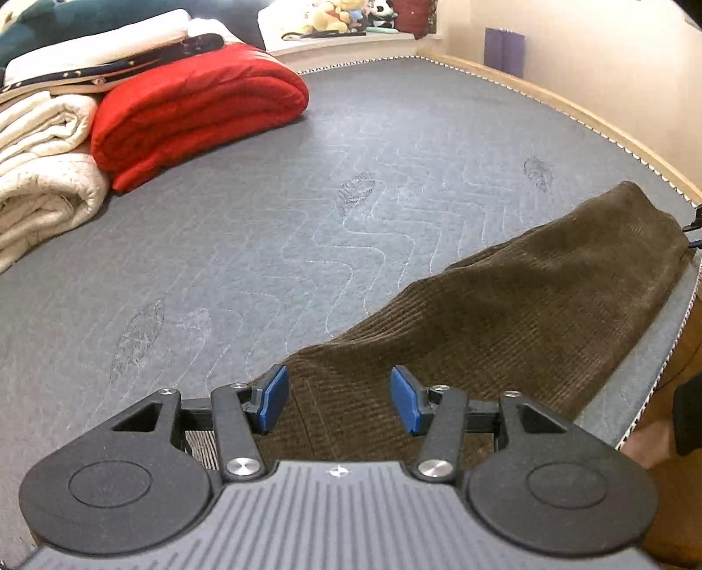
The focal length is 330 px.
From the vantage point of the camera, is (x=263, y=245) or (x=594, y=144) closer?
(x=263, y=245)

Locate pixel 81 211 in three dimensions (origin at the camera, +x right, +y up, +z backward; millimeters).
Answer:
(-652, 206, -604)

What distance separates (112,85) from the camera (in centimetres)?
56.1

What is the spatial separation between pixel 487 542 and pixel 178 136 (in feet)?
2.930

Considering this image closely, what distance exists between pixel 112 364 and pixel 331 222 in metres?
0.403

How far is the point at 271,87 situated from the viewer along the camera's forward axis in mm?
692

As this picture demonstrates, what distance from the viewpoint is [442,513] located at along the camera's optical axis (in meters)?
0.048

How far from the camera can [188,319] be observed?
41.5 cm

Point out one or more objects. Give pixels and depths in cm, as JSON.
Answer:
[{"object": "folded red blanket", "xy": [197, 109], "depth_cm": 64.4}, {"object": "grey quilted mattress", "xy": [263, 197], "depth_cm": 58.3}]

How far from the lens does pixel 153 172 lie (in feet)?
2.307

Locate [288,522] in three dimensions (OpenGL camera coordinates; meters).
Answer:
(-0.010, -0.040, -0.046)

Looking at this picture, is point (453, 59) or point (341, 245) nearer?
point (341, 245)

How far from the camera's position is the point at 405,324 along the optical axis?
0.339m

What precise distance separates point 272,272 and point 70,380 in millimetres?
371

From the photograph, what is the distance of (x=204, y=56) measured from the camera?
0.625 metres

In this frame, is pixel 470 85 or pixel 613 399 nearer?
pixel 613 399

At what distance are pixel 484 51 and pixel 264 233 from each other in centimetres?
148.9

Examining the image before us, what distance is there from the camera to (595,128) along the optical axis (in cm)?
75.4
